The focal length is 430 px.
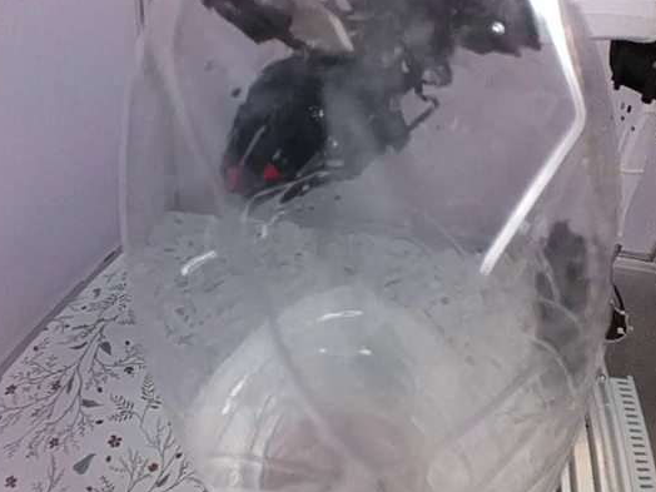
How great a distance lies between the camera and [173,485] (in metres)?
0.37

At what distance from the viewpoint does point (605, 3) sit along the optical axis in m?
0.28

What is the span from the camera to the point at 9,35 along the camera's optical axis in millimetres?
427

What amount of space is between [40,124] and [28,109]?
3.4 cm

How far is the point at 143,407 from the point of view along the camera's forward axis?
0.45 m

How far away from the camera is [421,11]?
0.20 metres

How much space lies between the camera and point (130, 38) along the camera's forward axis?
2.224ft

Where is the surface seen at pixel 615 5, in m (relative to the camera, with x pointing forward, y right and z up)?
(0.285, 0.259, 0.220)

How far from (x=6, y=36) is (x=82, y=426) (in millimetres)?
518

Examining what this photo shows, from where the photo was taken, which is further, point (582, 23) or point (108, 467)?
point (108, 467)

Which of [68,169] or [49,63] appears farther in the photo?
[68,169]

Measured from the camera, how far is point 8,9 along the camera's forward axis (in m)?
0.41

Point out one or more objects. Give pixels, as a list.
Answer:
- bottle (369, 332)

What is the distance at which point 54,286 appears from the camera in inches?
23.57

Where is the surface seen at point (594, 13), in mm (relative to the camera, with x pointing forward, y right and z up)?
(288, 233, 207)

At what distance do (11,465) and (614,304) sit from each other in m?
0.86

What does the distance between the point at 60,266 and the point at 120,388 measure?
27.4 centimetres

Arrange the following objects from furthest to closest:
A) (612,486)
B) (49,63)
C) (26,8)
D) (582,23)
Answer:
(49,63)
(26,8)
(612,486)
(582,23)
